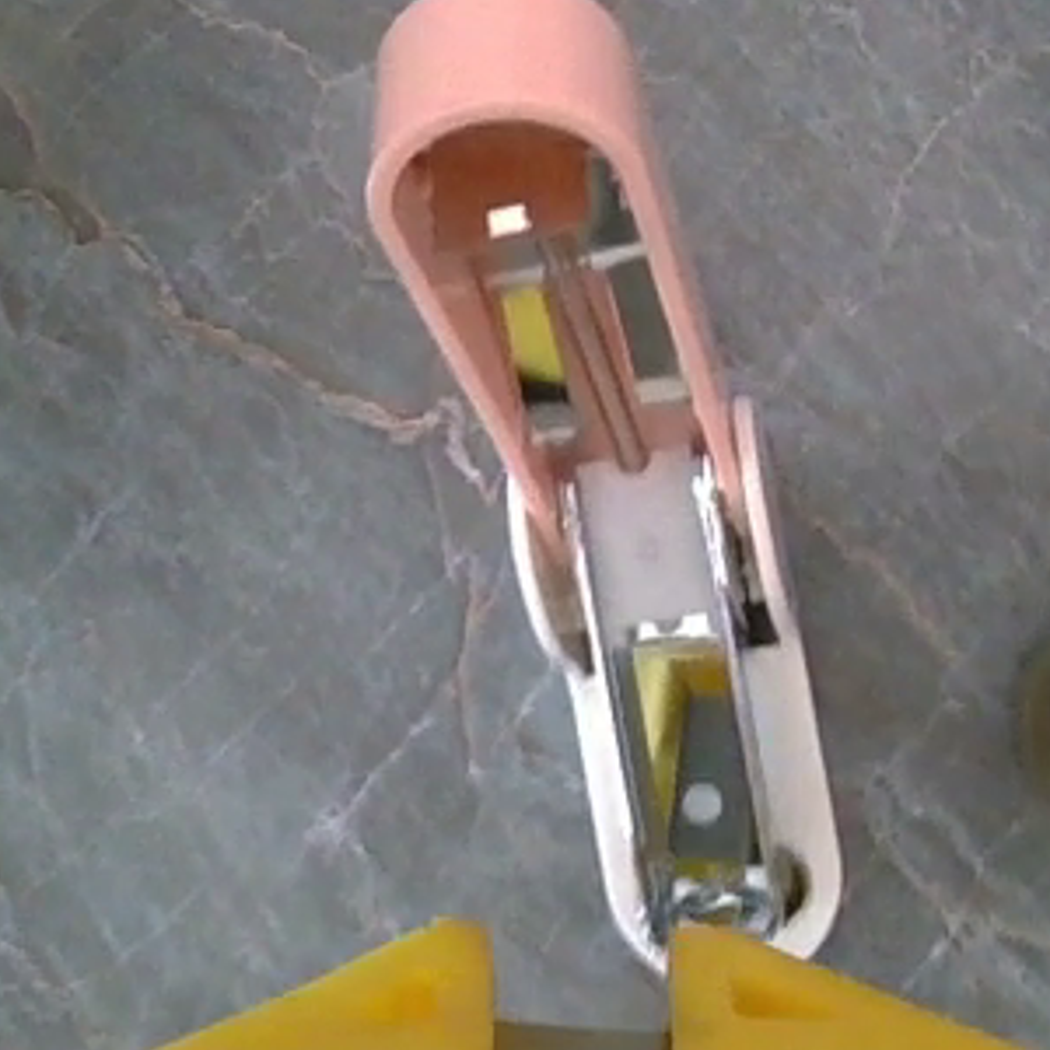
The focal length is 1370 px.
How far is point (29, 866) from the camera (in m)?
0.18
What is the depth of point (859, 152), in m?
0.17
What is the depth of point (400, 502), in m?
0.17
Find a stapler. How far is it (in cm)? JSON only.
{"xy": [519, 197], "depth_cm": 11.2}
